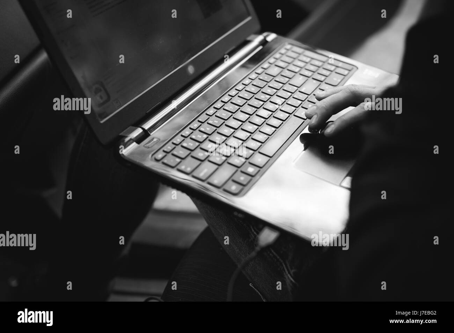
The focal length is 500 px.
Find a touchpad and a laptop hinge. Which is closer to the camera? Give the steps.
Touchpad: pixel (328, 156), depth ~ 58.3 cm
Laptop hinge: pixel (205, 81), depth ~ 67.8 cm
Compare the depths: 58.3 < 67.8
Answer: touchpad
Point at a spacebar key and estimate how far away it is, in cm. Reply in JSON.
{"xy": [281, 136], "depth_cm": 60.6}
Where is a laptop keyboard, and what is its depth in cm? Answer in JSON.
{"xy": [252, 120], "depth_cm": 62.5}
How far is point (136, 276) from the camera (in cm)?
87.5
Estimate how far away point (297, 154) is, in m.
0.58
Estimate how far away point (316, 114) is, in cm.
59.2
